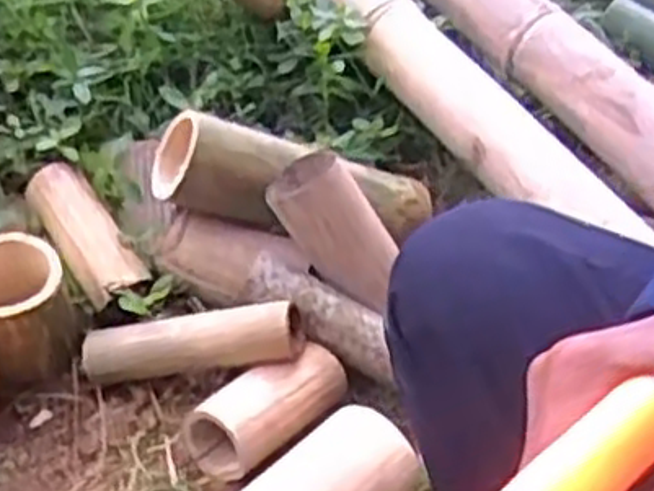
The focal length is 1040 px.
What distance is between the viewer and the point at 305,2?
1021 mm

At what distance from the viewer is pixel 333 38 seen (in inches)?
39.34

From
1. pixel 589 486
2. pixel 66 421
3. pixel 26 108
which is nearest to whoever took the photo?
pixel 589 486

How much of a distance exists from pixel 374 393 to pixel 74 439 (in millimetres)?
241

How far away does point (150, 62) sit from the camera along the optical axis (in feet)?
3.298

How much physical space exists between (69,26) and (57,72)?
4.61 inches

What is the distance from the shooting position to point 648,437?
34.2 cm

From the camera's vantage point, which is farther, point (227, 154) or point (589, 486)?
point (227, 154)

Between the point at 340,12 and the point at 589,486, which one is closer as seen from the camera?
the point at 589,486

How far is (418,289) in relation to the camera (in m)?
0.511

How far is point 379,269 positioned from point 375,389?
0.327 feet

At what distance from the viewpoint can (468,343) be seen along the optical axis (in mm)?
507

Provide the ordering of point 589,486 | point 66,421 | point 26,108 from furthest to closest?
point 26,108 → point 66,421 → point 589,486

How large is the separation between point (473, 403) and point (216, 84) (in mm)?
581

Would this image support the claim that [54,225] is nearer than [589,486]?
No

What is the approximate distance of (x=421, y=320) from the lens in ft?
1.681

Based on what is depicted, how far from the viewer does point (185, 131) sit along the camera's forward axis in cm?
86.7

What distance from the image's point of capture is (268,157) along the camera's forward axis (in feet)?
2.890

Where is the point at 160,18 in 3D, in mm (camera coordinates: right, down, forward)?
(-159, -217, 1023)

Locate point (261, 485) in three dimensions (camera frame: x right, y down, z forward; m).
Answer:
(-0.046, 0.169, 0.728)

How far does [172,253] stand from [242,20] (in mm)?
275

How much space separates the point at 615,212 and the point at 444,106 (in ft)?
0.661

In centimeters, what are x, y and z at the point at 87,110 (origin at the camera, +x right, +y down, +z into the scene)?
(-21.7, -12.2, 96.6)
